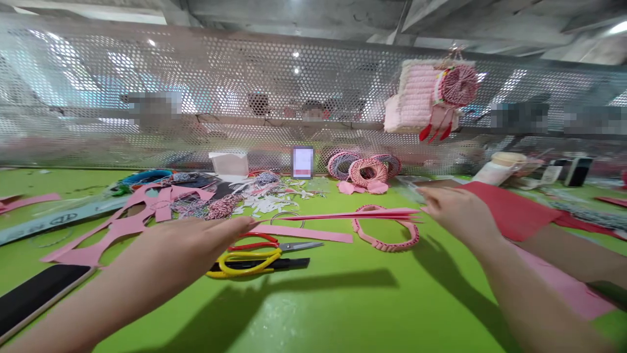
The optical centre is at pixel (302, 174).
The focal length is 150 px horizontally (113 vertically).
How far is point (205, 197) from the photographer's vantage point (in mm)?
468

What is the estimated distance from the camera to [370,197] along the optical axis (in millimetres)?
512

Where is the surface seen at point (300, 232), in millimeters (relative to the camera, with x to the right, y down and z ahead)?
(-4, 178, 359)

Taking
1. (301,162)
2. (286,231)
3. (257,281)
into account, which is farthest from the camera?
(301,162)

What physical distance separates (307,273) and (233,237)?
213 millimetres

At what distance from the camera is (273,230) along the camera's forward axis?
1.176ft

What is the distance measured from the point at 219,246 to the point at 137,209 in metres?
0.430

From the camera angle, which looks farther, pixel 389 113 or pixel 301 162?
pixel 301 162

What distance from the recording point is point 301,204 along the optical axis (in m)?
0.458

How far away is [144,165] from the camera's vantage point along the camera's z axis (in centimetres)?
61.8

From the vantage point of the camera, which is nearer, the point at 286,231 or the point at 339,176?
the point at 286,231

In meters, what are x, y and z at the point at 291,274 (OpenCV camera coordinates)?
(-0.020, 0.234, 0.272)

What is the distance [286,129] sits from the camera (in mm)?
1105

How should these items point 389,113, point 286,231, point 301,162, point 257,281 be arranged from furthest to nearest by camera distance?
point 301,162, point 389,113, point 286,231, point 257,281

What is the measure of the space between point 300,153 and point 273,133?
64.4cm

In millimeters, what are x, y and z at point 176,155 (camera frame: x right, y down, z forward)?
(-588, -120, 722)

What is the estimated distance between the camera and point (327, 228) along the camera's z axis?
0.382 metres

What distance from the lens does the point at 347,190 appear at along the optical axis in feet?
1.744

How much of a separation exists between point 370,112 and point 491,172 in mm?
561

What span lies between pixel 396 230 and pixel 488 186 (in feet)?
1.655

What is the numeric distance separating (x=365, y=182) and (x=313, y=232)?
1.022ft

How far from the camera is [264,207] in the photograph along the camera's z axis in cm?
44.1
